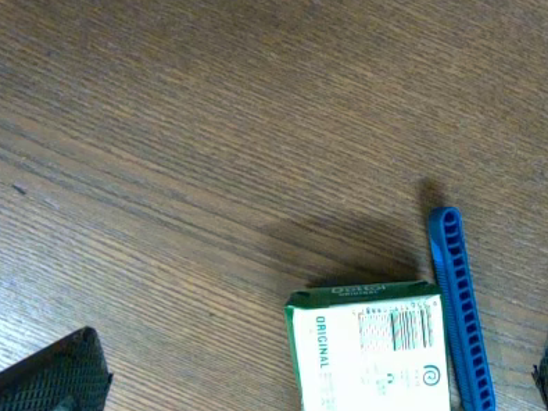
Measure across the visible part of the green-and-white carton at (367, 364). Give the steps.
Physical size ≈ 5.2 cm
Endpoints: (295, 370), (446, 359)
Size in pixels = √((446 − 295)² + (370 − 359)²) = 151 px
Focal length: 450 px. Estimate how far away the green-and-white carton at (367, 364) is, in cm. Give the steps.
Distance = focal length × physical size / size in pixels = 450 × 5.2 / 151 = 15.5 cm
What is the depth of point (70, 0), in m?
0.180
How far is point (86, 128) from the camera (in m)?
0.181
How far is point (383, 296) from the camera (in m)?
0.158
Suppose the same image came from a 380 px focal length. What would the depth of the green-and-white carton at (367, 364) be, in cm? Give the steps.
Distance = focal length × physical size / size in pixels = 380 × 5.2 / 151 = 13.1 cm
